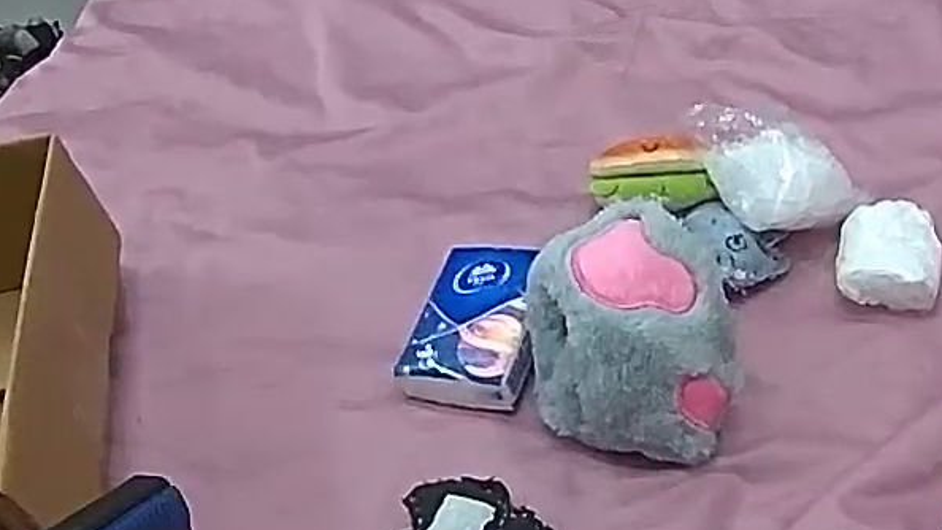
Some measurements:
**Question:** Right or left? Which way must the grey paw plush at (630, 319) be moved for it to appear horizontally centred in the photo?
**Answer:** left

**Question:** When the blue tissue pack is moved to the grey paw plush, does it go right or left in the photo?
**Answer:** right

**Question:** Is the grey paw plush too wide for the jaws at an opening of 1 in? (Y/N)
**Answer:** Y

